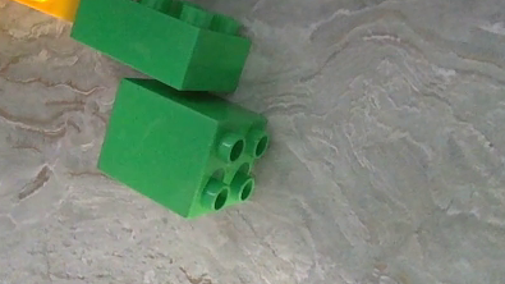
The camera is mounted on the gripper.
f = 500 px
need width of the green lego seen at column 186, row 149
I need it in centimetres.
4.7 centimetres
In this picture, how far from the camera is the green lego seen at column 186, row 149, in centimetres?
14.7 centimetres
